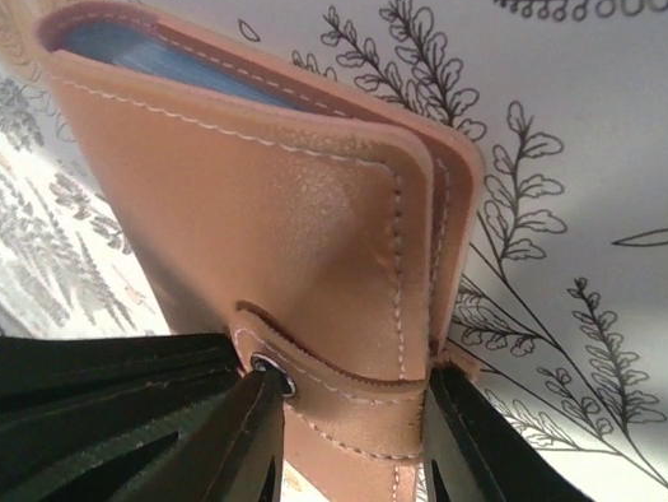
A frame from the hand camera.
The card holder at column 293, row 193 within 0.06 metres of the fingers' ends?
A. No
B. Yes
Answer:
B.
